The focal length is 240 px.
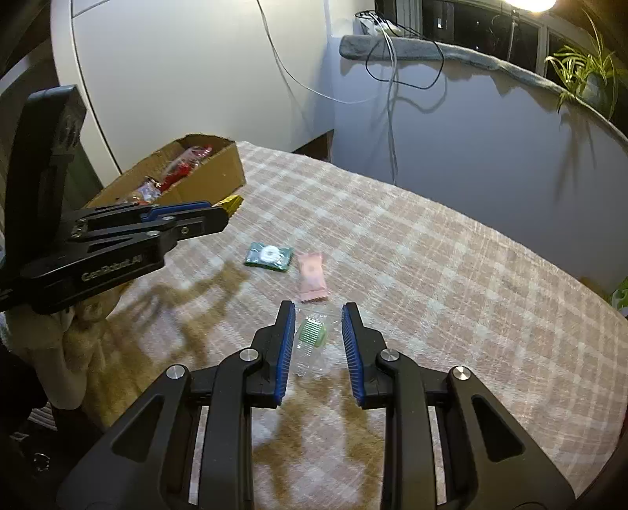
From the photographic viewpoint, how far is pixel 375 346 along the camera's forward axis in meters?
0.08

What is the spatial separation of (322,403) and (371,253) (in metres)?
0.14

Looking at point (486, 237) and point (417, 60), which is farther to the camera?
point (417, 60)

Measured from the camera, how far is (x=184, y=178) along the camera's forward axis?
9.06 inches

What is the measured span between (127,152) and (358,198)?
1.280 feet

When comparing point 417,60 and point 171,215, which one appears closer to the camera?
point 171,215

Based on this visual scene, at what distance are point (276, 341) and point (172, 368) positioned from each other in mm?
41

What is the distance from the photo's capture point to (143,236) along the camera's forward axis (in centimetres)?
9.6

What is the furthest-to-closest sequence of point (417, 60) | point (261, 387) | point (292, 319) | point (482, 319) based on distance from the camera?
point (417, 60)
point (482, 319)
point (292, 319)
point (261, 387)

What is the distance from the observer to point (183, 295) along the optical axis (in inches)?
8.00

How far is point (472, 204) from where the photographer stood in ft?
1.88

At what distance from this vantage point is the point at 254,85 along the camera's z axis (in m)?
0.44

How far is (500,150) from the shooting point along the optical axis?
1.405 ft

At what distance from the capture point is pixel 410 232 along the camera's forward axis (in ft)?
0.76

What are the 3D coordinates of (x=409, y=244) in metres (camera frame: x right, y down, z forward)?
(0.090, -0.003, 0.221)

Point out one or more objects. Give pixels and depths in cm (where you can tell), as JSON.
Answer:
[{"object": "pink packet", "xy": [311, 276], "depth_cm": 20.4}, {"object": "clear-wrapped green candy", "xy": [311, 334]}, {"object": "green packet", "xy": [269, 256], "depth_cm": 22.2}]

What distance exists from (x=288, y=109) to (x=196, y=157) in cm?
39.8

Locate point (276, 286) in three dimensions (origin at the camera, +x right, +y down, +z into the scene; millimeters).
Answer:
(-34, 34, 205)
